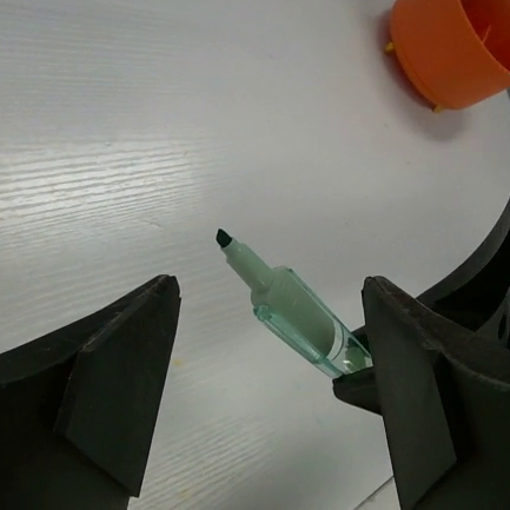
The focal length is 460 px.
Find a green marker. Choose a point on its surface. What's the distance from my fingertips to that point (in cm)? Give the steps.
Where the fingertips would meet: at (269, 284), depth ≈ 14.9 cm
Green marker: at (285, 303), depth ≈ 19.0 cm
Ahead = object depth - fingertip depth = 19.0 - 14.9 = 4.1 cm
Right of the fingertips ≈ 0.5 cm
Down from the fingertips ≈ 1.2 cm
Total distance = sqrt(ahead^2 + right^2 + down^2) = sqrt(4.1^2 + 0.5^2 + 1.2^2) = 4.3 cm
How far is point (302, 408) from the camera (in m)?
0.314
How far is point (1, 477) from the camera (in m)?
0.064
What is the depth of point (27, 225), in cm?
24.0
